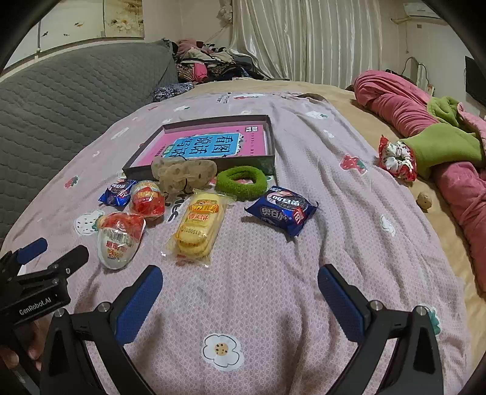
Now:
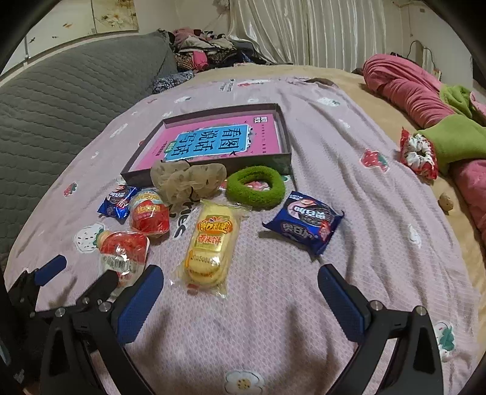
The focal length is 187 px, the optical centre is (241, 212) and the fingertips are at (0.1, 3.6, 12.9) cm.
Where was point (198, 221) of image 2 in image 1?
[190, 204]
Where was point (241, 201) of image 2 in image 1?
[228, 192]
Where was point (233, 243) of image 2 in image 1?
[218, 224]
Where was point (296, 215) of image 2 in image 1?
[274, 202]
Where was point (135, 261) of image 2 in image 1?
[132, 236]
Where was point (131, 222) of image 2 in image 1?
[131, 206]
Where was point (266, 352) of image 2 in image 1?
[243, 317]
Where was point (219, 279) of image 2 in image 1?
[204, 251]
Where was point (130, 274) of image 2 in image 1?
[125, 247]
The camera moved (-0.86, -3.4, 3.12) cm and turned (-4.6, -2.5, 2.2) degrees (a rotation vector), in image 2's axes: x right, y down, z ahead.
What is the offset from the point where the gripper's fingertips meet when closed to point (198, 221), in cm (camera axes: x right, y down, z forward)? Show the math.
In image 1: (190, 204)
Lens distortion: small
Corrected for the turn = (190, 204) rotated by (4.6, 2.5, -2.2) degrees = (198, 191)
Parallax in y = 191 − 221 = -30 px
Pixels from centre = 191 − 212 = -21 px
Depth = (focal length × move down − pixels from centre × move ahead) / parallax = (187 × (-3.4) − (-21) × 3.12) / (-30) = (-635.8 − (-65.52)) / (-30) = -570.28 / (-30) = 19.0 cm
Right of the camera = (x − centre x) × depth / focal length = (198 − 241) × 19.0 / 187 = -4.4 cm
Down from the camera = (y − centre y) × depth / focal length = (221 − 212) × 19.0 / 187 = 0.9 cm
From the fingertips = (right, down, depth) − fingertips = (-4.4, 0.9, 19.0) − (0.1, 3.6, 12.9) = (-4.5, -2.7, 6.1) cm
Between the fingers? no
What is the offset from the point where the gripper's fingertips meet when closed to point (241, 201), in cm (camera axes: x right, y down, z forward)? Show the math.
In image 1: (228, 192)
Lens distortion: small
Corrected for the turn = (228, 192) rotated by (4.6, 2.5, -2.2) degrees = (235, 177)
Parallax in y = 177 − 201 = -24 px
Pixels from centre = 177 − 212 = -35 px
Depth = (focal length × move down − pixels from centre × move ahead) / parallax = (187 × (-3.4) − (-35) × 3.12) / (-24) = (-635.8 − (-109.2)) / (-24) = -526.6 / (-24) = 21.9 cm
Right of the camera = (x − centre x) × depth / focal length = (241 − 241) × 21.9 / 187 = 0.0 cm
Down from the camera = (y − centre y) × depth / focal length = (201 − 212) × 21.9 / 187 = -1.3 cm
From the fingertips = (right, down, depth) − fingertips = (0.0, -1.3, 21.9) − (0.1, 3.6, 12.9) = (-0.1, -4.9, 9.0) cm
Between the fingers? no
